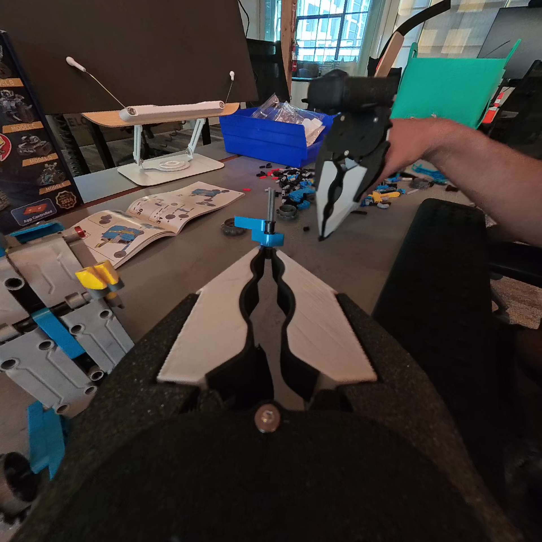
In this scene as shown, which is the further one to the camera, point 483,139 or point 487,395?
point 483,139

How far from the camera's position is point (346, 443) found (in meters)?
0.047

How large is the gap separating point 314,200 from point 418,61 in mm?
1198

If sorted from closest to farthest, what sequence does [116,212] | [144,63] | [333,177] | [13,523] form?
[13,523] < [333,177] < [116,212] < [144,63]

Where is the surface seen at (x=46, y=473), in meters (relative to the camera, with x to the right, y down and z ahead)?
(-0.142, 0.128, 0.144)

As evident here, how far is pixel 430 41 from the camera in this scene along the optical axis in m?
4.914

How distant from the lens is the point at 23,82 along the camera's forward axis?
0.974ft

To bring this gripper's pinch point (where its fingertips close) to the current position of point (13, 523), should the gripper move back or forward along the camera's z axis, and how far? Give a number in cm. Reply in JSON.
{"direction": "back", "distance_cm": 3.7}

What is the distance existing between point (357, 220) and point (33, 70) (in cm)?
53.5

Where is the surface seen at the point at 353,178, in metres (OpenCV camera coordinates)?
(0.104, -0.117, 0.289)

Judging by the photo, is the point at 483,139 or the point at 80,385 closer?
the point at 80,385

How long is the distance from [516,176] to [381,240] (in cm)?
16.9

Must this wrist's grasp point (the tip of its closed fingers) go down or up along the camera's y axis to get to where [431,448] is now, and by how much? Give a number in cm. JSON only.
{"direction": "down", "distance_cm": 5.4}

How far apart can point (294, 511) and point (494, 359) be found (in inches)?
9.31

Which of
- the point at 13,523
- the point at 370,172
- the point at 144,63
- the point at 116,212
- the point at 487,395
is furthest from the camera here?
the point at 144,63

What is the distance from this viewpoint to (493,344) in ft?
0.654

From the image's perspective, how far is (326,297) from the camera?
0.093m

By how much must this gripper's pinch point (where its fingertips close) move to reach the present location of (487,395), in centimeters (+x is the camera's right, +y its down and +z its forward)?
(15.8, 10.6, 1.3)

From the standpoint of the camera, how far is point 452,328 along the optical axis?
210 mm

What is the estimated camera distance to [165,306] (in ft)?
0.813

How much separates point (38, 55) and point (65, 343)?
44.7 cm

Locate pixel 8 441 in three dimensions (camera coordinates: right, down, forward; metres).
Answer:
(-0.180, 0.116, 0.155)

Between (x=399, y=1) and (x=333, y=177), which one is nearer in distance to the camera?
(x=333, y=177)

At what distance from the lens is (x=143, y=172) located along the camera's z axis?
0.545 metres

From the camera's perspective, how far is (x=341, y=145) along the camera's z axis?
29.1cm

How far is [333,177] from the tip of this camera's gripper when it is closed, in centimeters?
20.7

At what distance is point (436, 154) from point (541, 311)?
4.911ft
